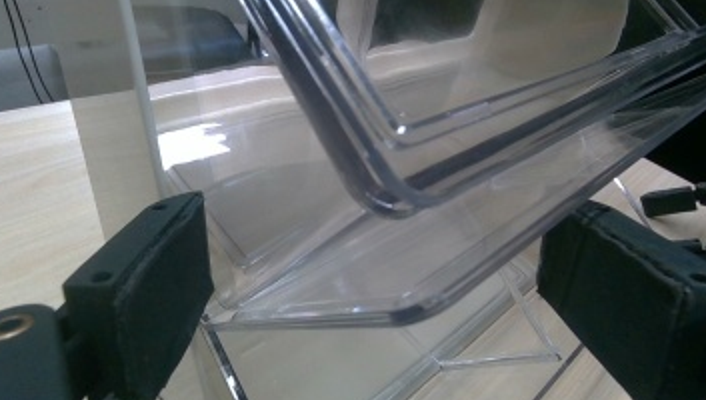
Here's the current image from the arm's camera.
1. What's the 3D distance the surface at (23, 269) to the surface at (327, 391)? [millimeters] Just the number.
199
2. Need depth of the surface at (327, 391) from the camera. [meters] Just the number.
0.239
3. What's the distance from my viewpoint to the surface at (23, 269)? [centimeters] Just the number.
25.5
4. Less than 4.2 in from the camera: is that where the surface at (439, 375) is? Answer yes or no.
no
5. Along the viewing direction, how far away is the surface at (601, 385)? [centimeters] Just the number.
27.9
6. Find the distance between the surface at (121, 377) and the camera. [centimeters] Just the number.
6.4
